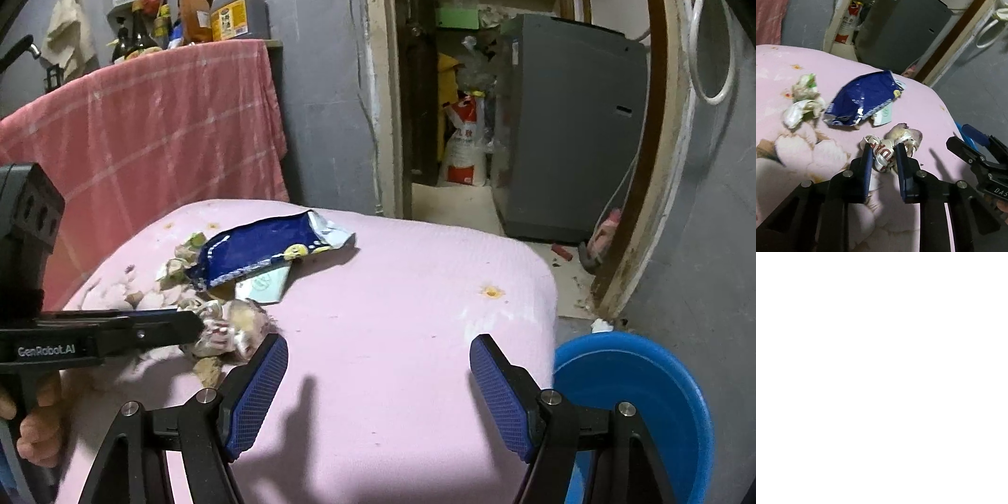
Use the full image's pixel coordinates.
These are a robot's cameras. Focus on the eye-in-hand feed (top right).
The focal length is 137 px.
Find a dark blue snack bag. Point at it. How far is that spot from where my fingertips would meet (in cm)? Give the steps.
Where the fingertips would meet: at (883, 148), depth: about 13.1 cm
Dark blue snack bag: at (862, 103), depth: about 13.9 cm
Forward = object depth - fingertip depth = 13.9 - 13.1 = 0.8 cm
Right of the fingertips: about -2.1 cm
Down from the fingertips: about -4.5 cm
Straight-line distance = sqrt(forward^2 + right^2 + down^2) = sqrt(0.8^2 + (-2.1)^2 + (-4.5)^2) = 5.0 cm
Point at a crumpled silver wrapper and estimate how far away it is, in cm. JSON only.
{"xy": [884, 152], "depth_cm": 11.2}
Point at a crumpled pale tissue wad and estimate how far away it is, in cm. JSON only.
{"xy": [802, 103], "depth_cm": 10.7}
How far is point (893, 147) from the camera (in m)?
0.118
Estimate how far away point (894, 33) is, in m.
0.915
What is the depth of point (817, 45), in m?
0.518
